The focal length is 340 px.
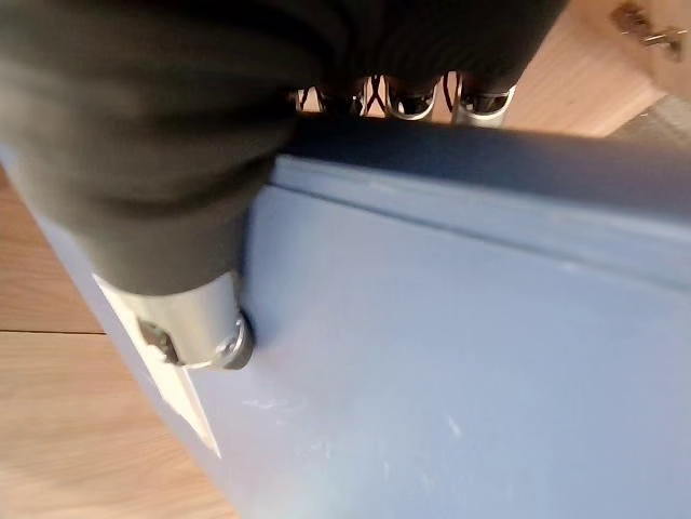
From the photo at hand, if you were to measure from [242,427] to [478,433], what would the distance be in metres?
0.110

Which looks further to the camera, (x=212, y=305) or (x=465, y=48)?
(x=212, y=305)

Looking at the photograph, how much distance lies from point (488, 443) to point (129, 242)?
0.286 feet

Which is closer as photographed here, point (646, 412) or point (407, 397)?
point (646, 412)

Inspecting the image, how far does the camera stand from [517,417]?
66 millimetres

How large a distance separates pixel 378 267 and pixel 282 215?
26 millimetres

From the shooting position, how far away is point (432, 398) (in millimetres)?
77

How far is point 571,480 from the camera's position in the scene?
0.066 metres

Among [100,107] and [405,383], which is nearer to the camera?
[100,107]

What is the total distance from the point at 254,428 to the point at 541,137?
14.0 cm

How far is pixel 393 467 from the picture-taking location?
98 mm

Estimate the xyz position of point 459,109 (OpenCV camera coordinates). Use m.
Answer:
(0.041, -0.053, 0.109)

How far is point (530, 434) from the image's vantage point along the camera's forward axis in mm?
66

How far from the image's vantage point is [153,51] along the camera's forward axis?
4.7 centimetres

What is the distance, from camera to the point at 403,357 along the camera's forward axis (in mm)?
76

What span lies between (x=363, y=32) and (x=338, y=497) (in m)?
0.143

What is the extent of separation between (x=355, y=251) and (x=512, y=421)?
0.149ft

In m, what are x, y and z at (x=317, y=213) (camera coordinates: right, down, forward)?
(-0.002, -0.013, 0.072)

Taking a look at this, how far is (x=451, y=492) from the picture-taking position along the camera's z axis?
0.088 meters

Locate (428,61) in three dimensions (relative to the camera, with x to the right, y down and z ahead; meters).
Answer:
(0.020, -0.044, 0.070)

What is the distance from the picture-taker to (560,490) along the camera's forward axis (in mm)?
68
